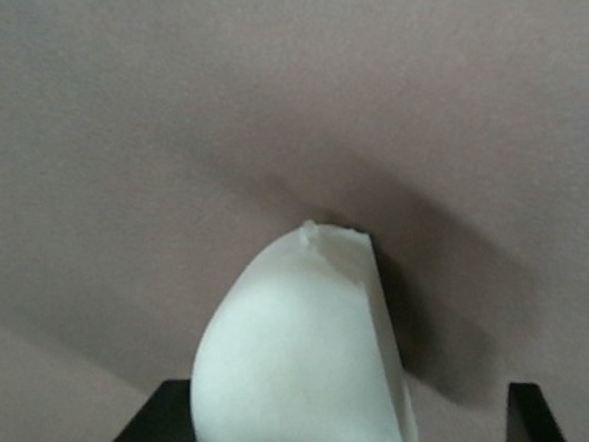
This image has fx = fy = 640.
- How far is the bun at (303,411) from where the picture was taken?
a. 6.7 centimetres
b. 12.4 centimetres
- b
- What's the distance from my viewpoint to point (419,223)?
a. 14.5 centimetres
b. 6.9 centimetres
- a
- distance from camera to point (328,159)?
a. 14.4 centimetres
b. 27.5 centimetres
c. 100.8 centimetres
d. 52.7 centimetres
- a
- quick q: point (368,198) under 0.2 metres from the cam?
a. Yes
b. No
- a
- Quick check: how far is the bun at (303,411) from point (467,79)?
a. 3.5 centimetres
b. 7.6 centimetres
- b
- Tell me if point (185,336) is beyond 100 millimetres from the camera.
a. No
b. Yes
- b
